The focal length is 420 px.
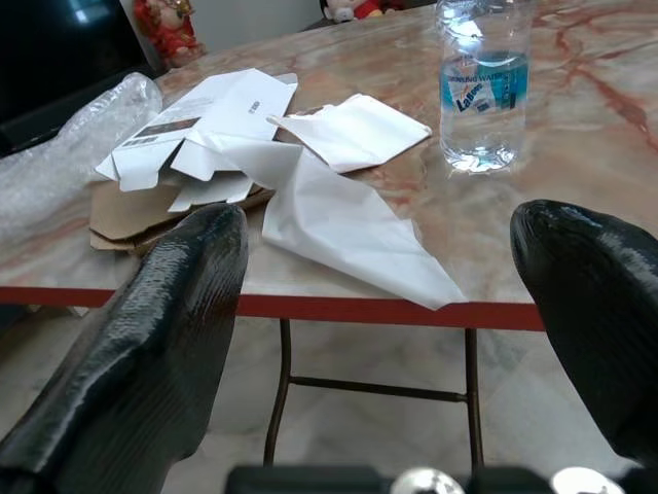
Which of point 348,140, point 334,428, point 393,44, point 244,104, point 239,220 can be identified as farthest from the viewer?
point 334,428

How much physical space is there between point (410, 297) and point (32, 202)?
1.062 feet

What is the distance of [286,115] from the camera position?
45.8cm

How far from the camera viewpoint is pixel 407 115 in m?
0.384

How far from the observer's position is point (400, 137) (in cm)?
33.0

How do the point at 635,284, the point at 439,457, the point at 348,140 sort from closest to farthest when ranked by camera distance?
the point at 635,284
the point at 348,140
the point at 439,457

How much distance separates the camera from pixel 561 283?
3.16 inches

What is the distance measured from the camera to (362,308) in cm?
21.0

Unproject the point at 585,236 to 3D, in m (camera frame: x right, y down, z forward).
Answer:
(0.047, -0.002, 0.074)

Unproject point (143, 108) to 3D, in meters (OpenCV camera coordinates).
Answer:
(-0.164, -0.123, 0.374)

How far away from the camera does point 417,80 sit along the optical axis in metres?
0.456

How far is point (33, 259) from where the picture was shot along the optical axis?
323 millimetres

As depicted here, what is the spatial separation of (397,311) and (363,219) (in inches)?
2.82

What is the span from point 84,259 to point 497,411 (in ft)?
2.808

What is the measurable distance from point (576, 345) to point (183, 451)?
7.2 cm

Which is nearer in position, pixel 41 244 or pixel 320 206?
pixel 320 206

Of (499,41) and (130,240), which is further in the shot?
(130,240)

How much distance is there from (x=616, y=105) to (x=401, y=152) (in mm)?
164

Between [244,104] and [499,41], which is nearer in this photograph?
[499,41]

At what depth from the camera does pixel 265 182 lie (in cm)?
29.3

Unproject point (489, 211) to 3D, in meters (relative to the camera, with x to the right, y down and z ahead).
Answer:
(0.095, -0.019, 0.240)

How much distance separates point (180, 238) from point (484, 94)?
0.224 meters

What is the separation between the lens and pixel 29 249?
1.115ft
